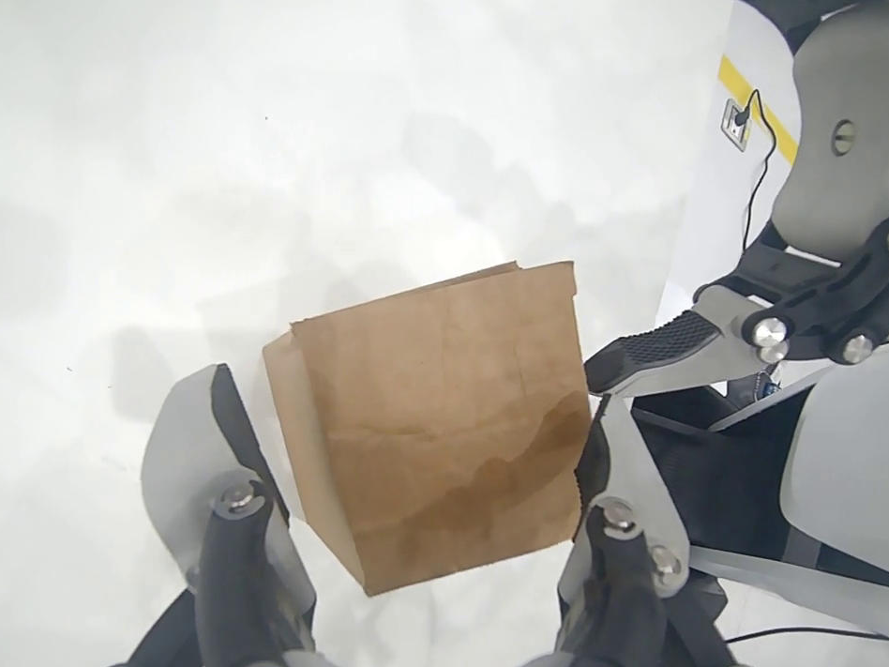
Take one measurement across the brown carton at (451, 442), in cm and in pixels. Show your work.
Physical size ~ 8.2 cm
Edge pixels: (411, 290), (484, 564)
Size in the image = sqrt((484 - 411)**2 + (564 - 290)**2) = 284 px
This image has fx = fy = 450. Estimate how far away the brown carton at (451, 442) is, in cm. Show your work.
Depth = focal length * physical size / size in the image = 450 * 8.2 / 284 = 13.0 cm
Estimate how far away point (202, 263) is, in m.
0.177
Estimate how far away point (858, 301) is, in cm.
10.3
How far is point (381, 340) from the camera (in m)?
0.117
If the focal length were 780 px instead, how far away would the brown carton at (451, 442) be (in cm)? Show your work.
Depth = focal length * physical size / size in the image = 780 * 8.2 / 284 = 22.5 cm
